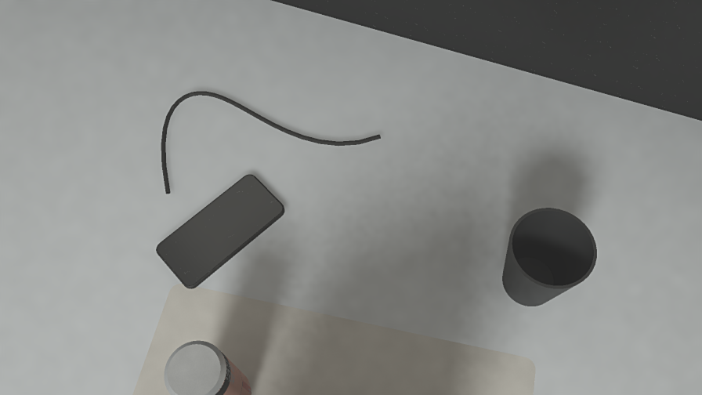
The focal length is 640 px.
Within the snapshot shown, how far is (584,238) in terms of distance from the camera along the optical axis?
62.4 cm

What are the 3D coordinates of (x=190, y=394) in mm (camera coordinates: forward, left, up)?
(531, 133, -164)

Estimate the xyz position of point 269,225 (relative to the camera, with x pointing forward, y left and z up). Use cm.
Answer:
(73.6, 9.3, -3.2)

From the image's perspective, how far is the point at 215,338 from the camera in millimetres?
685

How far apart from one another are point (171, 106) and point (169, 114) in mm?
13

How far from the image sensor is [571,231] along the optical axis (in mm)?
637

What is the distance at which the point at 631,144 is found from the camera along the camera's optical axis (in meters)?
0.77

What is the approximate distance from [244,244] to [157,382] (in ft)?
0.56

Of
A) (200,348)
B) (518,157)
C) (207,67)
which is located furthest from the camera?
(207,67)

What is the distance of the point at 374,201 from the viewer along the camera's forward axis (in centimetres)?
75.0

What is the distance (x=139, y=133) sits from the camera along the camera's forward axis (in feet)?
2.62

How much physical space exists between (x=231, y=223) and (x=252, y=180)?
2.32 inches

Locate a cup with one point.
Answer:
(547, 255)

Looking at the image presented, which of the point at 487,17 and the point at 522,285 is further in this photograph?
the point at 487,17

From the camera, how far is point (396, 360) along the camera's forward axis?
67.0 centimetres

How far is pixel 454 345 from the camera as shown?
675 mm

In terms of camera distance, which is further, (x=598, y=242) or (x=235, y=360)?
(x=598, y=242)

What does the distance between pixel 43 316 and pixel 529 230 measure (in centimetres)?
53.1

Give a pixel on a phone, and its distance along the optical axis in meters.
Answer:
(219, 231), 0.730 meters
